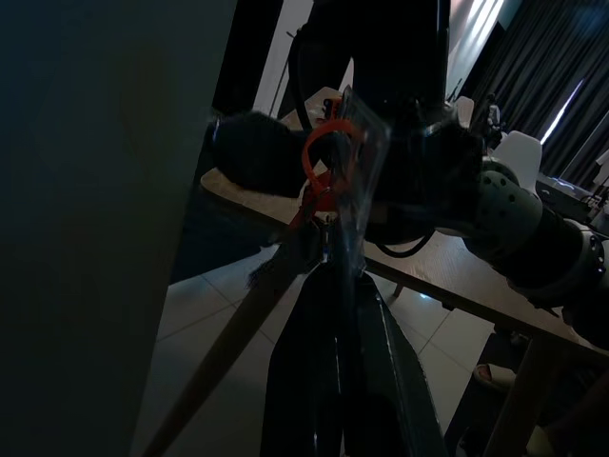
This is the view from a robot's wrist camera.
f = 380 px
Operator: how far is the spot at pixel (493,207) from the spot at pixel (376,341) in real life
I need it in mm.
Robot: Around 216 millimetres, point to point.
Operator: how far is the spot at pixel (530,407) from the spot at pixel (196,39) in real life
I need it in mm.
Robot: Around 581 millimetres, point to point.
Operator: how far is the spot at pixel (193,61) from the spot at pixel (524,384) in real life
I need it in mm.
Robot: Around 544 millimetres, point to point.
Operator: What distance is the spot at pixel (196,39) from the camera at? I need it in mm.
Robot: The camera is 325 millimetres from the spot at pixel (196,39).
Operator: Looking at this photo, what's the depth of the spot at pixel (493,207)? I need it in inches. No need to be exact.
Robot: About 10 inches.
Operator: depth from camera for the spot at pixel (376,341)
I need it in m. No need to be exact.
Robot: 0.07 metres, roughly.
